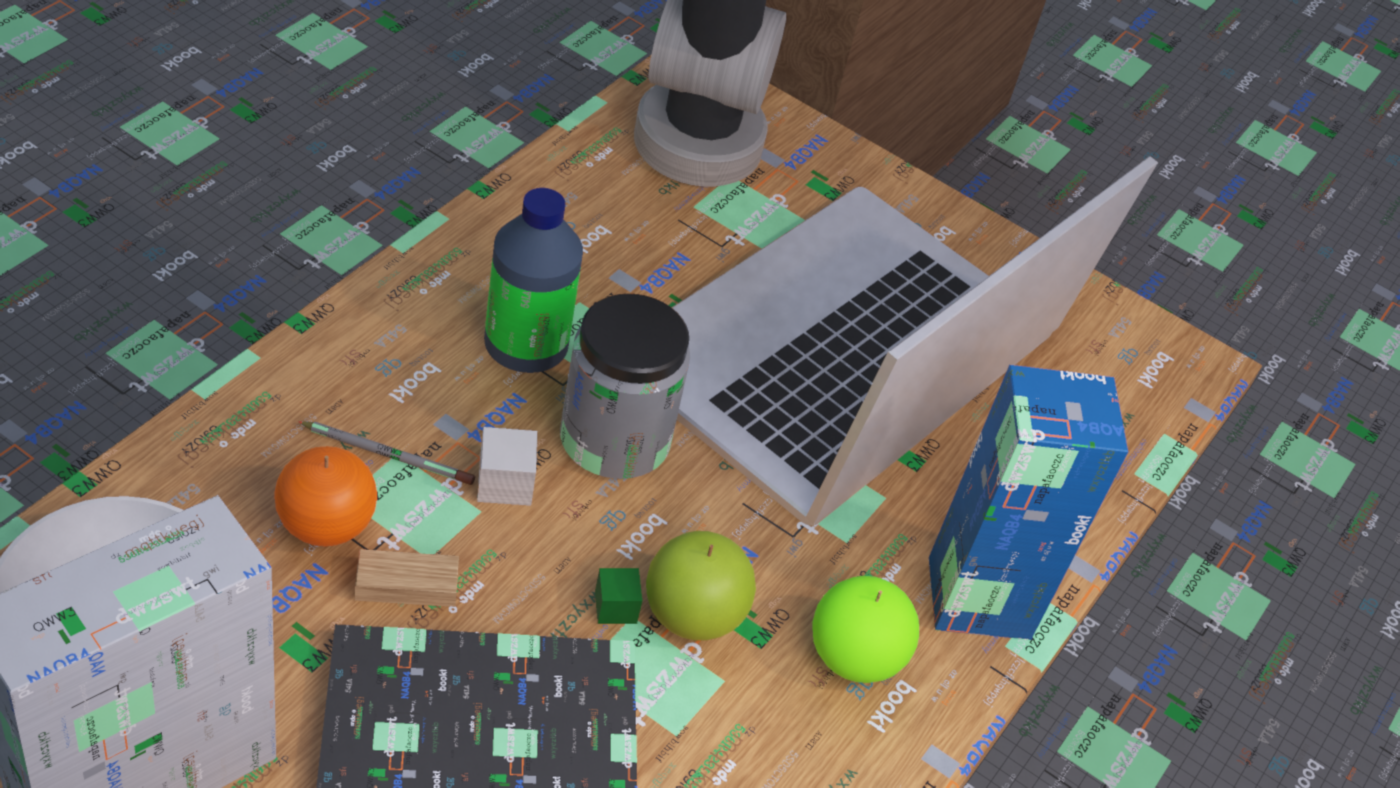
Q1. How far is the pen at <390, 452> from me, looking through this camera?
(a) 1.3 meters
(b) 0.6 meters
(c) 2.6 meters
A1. (a) 1.3 meters

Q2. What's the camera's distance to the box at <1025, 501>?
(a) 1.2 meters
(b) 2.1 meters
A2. (a) 1.2 meters

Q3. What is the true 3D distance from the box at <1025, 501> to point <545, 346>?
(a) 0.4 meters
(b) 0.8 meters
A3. (a) 0.4 meters

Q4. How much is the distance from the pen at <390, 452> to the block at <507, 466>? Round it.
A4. 0.1 meters.

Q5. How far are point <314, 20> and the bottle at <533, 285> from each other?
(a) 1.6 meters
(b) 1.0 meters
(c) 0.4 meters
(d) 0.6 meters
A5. (a) 1.6 meters

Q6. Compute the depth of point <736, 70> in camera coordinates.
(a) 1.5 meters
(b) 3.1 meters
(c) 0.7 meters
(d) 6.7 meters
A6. (a) 1.5 meters

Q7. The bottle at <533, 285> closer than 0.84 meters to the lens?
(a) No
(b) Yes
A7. (a) No

